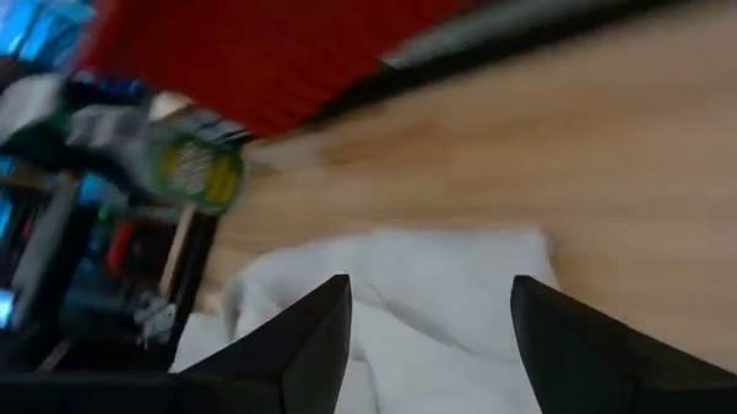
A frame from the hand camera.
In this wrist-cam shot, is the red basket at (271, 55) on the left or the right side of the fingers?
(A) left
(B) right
A

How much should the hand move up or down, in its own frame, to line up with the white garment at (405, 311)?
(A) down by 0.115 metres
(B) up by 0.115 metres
A

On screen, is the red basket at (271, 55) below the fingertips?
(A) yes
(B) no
B

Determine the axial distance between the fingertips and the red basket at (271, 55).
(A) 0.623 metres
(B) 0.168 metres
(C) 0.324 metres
C

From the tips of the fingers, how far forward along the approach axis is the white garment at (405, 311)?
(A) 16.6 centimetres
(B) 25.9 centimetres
A

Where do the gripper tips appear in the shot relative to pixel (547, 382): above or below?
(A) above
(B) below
A

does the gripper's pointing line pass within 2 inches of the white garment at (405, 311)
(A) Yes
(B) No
B

